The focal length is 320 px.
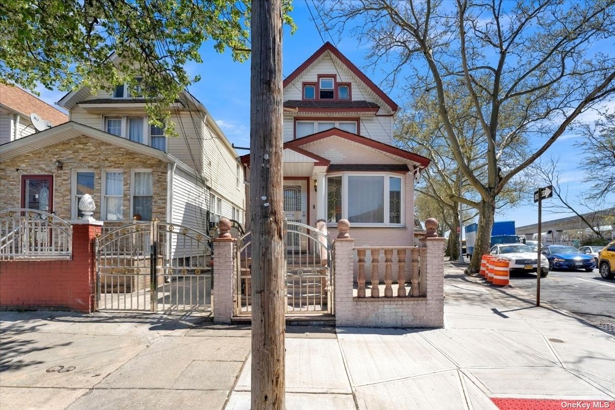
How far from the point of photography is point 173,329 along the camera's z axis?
573 centimetres

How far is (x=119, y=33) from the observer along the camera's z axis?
25.7ft

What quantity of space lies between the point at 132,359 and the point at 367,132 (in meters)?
12.0

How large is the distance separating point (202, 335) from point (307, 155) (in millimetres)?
5909

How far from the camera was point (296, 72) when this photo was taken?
13992mm

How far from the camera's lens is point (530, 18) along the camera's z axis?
13156mm

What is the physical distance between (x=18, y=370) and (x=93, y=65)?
7.00 metres

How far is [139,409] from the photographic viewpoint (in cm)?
327

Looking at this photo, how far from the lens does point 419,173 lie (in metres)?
11.9

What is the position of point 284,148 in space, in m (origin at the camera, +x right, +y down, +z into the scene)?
(-0.71, -1.76, 10.11)

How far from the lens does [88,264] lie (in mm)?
6473

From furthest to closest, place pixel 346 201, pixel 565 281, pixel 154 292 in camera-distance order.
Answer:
pixel 565 281
pixel 346 201
pixel 154 292

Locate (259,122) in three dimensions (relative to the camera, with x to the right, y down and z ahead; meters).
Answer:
(-0.40, -0.69, 2.70)

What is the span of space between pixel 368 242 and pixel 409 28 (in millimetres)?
9320

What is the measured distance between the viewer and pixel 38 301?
6.55 m

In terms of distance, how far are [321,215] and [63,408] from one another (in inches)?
308

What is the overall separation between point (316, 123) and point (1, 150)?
11.0 meters

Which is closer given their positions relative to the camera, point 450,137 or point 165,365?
point 165,365

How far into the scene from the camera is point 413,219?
10977 mm

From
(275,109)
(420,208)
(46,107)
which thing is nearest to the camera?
(275,109)

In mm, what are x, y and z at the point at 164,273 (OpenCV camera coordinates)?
(-2998, 1437, 6789)

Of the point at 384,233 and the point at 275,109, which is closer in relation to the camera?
the point at 275,109
